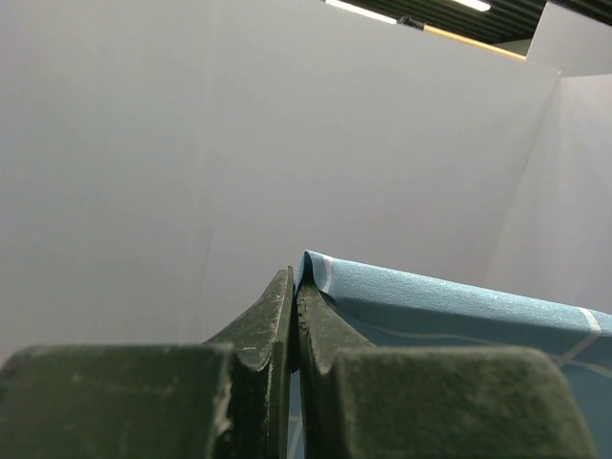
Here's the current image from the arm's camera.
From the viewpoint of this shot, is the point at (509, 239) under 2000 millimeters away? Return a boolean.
True
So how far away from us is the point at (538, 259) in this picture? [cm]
Roughly 92.2 centimeters
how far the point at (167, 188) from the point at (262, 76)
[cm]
Roughly 28.4 centimeters
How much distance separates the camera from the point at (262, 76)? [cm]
Roughly 72.4 centimeters
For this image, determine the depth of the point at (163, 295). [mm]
Roughly 785 millimeters
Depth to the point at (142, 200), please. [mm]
Roughly 717 millimeters
